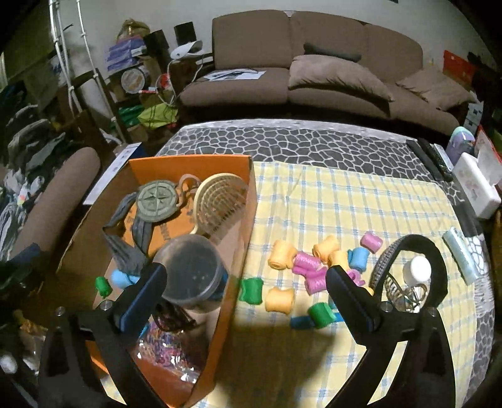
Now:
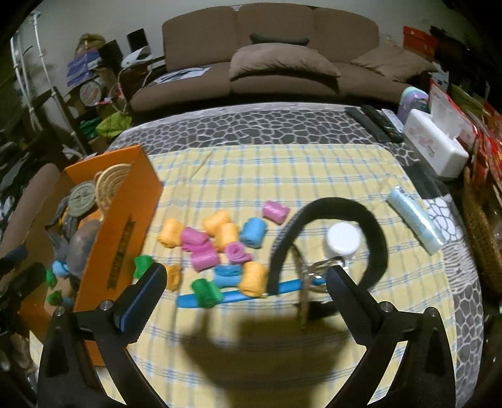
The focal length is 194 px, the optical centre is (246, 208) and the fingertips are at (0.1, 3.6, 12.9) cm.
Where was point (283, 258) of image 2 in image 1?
[383, 284]
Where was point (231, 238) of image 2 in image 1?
[345, 265]
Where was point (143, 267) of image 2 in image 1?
[254, 290]
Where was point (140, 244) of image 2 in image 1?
[242, 263]
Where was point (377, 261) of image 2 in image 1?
[439, 288]
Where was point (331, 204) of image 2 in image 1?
[420, 241]
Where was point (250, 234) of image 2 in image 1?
[359, 262]
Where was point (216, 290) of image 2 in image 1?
[330, 312]
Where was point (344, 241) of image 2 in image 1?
[422, 272]
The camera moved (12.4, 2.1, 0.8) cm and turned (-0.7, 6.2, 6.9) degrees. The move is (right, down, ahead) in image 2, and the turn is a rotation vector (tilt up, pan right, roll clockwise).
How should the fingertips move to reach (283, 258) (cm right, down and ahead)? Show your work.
Match in image 1: (383, 284)
Lens distortion: too large to triangulate
Depth ≈ 19.9 cm
Right of the camera ≈ 3.9 cm
Down from the camera ≈ 5.3 cm
Offset = (right, down, depth) - fingertips = (3.9, 5.3, 19.9) - (0.1, 3.6, 12.9) = (3.8, 1.7, 7.0) cm
Is that point where the fingertips would close? no
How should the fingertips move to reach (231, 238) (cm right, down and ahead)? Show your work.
Match in image 1: (345, 265)
Lens distortion: too large to triangulate
Depth ≈ 21.6 cm
Right of the camera = (x - centre x) * depth / focal length = (231 - 246) * 21.6 / 194 = -1.7 cm
Down from the camera = (y - centre y) * depth / focal length = (238 - 208) * 21.6 / 194 = 3.3 cm
Offset = (right, down, depth) - fingertips = (-1.7, 3.3, 21.6) - (0.1, 3.6, 12.9) = (-1.8, -0.3, 8.7) cm
Is that point where the fingertips would close? no
